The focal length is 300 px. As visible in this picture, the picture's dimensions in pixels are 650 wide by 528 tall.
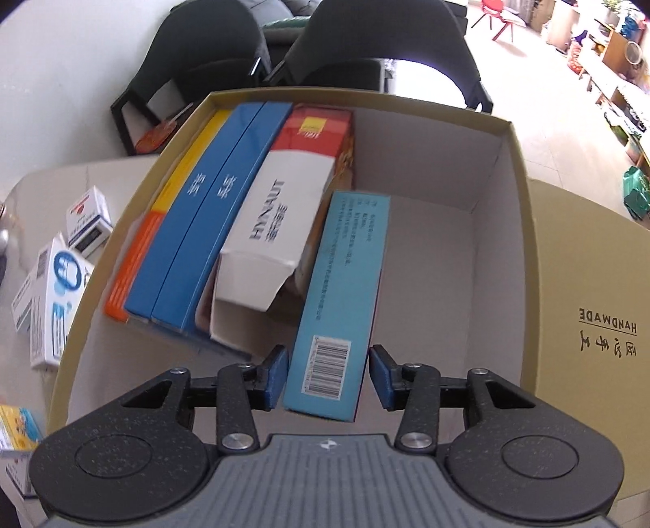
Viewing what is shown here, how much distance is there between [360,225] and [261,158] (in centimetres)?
7.5

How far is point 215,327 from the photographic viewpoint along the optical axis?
0.466 feet

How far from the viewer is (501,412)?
0.204ft

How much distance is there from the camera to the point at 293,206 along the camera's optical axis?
0.160 m

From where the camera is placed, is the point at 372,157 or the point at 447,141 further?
the point at 372,157

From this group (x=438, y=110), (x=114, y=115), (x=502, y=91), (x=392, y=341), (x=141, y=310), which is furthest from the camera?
(x=502, y=91)

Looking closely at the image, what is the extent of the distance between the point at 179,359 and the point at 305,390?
144 millimetres

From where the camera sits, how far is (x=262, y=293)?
0.143 metres

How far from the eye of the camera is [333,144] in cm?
17.8

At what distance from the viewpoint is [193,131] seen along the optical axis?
0.200m

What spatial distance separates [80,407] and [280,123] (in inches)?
9.23

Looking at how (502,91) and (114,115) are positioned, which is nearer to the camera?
(114,115)

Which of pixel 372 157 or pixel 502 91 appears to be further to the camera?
pixel 502 91

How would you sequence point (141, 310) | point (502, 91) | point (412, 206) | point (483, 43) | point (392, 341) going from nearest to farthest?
point (141, 310) < point (392, 341) < point (412, 206) < point (502, 91) < point (483, 43)

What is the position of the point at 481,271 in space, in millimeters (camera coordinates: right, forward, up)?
(120, 218, 8)

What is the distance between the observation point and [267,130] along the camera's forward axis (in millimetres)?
185

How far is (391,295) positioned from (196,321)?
15.1 centimetres

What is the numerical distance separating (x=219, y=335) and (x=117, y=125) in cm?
96.8

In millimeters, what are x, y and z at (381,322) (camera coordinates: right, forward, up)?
(41, 231, -31)

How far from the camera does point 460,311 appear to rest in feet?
0.748

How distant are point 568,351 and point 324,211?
20.5cm

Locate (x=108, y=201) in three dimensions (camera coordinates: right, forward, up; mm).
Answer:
(-299, 326, 110)

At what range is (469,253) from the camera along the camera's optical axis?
0.245 meters
